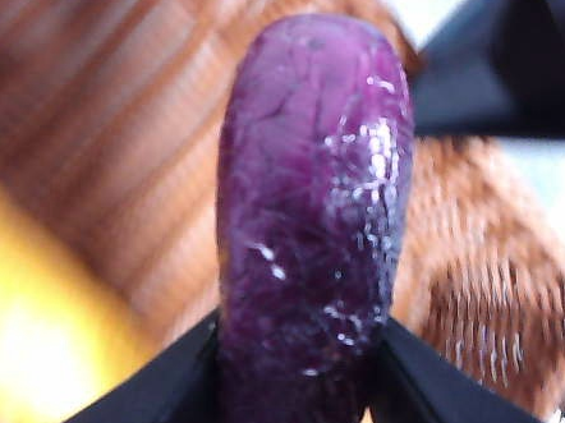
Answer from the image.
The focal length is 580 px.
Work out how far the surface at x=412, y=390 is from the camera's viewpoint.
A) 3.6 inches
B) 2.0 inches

A

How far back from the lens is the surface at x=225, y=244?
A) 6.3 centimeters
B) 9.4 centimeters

B

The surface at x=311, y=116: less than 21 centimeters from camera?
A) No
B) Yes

B

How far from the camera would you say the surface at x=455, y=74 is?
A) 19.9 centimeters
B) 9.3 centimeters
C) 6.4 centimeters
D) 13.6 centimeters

A

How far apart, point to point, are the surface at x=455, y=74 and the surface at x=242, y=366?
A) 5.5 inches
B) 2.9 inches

A

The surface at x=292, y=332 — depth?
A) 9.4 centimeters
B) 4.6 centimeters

A

